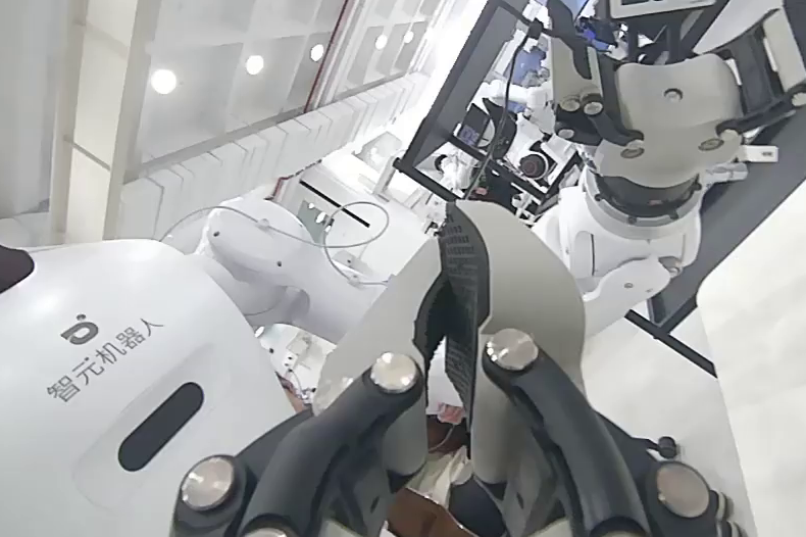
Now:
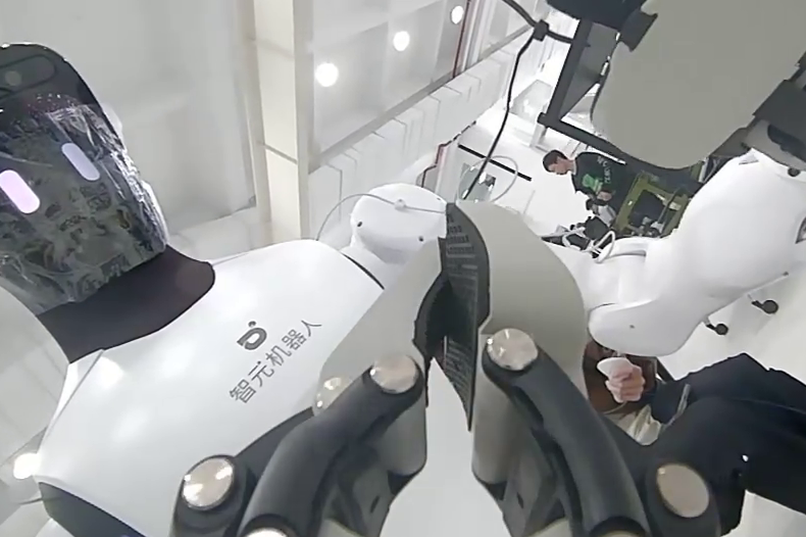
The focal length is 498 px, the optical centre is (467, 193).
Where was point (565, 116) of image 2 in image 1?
[419, 166]
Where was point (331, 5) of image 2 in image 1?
[177, 13]
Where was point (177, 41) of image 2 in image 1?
out of view
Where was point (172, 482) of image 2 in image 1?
out of view
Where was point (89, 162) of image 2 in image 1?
out of view
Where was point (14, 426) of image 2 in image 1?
out of view
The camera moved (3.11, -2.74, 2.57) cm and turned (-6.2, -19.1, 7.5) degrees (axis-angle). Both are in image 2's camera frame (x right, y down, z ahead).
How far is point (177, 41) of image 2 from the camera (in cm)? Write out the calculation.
Match in image 1: out of view, so can't triangulate
Estimated depth ~ 295.2 cm
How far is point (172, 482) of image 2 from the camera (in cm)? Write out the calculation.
Match in image 1: out of view, so can't triangulate
Estimated depth ~ 29.5 cm
